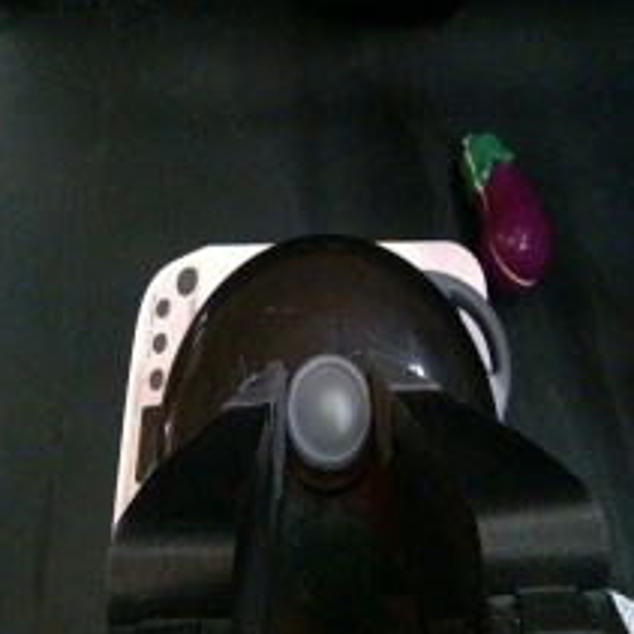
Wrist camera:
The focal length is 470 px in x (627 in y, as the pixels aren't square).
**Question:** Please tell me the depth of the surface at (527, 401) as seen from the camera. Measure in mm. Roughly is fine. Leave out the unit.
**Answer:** 250

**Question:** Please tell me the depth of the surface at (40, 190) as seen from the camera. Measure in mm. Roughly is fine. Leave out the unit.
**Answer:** 290

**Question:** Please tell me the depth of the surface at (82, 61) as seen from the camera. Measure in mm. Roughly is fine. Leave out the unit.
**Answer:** 329

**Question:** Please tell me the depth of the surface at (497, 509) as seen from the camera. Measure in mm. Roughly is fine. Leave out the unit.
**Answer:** 74

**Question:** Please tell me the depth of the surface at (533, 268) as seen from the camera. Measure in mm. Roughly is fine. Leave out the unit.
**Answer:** 256

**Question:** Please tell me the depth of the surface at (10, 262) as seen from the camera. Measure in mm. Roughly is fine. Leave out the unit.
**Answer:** 272

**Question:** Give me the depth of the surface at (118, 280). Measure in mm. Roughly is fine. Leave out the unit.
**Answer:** 269

